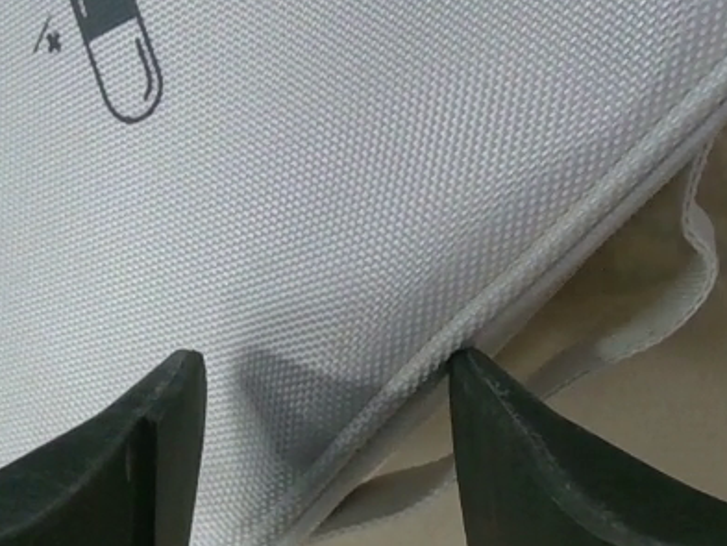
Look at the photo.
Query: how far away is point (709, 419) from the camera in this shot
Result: 8.2 in
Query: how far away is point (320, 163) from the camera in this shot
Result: 5.8 in
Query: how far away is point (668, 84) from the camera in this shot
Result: 4.9 in
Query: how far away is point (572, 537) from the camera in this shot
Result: 2.9 in
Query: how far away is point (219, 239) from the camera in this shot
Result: 6.2 in
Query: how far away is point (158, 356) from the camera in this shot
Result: 6.5 in
